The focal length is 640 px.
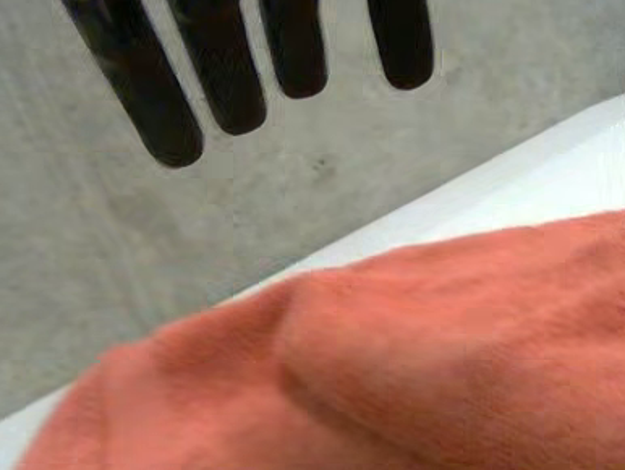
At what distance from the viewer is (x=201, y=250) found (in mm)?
590

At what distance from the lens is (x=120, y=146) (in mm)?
564

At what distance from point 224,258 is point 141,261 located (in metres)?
0.073

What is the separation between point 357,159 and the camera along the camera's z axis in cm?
66.3

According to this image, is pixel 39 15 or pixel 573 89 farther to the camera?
pixel 573 89

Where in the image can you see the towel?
[437,409]

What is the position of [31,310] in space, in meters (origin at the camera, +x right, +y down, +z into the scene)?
(-0.220, 0.060, 0.530)

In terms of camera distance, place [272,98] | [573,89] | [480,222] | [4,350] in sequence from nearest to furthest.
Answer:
[480,222] → [4,350] → [272,98] → [573,89]

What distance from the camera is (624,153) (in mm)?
459

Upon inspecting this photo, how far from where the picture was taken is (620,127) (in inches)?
22.45

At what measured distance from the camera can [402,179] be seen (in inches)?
27.02

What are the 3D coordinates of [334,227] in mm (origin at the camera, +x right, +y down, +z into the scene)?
(23, -7, 648)

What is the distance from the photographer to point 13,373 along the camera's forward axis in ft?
1.715

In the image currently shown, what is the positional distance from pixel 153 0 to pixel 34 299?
0.272 metres

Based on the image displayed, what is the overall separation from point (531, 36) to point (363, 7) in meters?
0.249

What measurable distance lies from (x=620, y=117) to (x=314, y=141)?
1.039 ft

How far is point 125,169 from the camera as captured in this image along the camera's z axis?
1.853 feet

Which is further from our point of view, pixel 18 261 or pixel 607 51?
pixel 607 51
